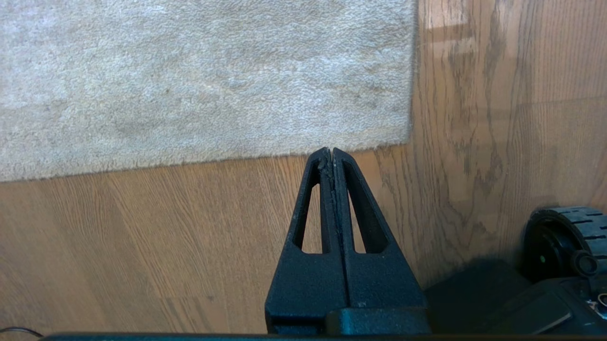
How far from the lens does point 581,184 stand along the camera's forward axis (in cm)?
47.3

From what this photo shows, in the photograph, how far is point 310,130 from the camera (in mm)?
441

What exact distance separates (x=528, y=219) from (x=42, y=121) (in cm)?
79.6

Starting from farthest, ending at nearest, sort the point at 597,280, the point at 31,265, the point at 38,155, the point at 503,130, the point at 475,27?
the point at 31,265
the point at 38,155
the point at 503,130
the point at 475,27
the point at 597,280

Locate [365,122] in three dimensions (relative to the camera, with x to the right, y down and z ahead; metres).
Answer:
(0.088, -0.078, 0.430)

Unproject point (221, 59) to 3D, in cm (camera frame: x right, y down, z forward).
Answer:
(-11.1, -16.1, 41.7)

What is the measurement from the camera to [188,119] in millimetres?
454

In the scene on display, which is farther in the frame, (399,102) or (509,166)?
(509,166)

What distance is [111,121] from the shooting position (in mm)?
465

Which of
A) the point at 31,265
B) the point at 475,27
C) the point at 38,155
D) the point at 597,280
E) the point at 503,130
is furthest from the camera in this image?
the point at 31,265

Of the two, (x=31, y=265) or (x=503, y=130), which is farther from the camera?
(x=31, y=265)

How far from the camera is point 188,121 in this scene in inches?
17.96

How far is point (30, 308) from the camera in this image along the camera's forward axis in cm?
66.8

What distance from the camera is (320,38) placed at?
1.300 feet

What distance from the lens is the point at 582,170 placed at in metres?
0.463

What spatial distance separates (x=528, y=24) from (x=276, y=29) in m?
0.324

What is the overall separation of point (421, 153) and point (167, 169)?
0.407 metres

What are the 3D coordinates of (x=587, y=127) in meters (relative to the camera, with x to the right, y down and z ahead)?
(0.409, -0.073, 0.436)

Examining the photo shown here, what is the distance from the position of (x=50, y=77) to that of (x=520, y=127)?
2.264 ft

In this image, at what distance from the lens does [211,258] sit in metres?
0.576

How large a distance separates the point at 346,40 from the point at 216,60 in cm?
17.6

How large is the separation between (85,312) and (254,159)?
542mm
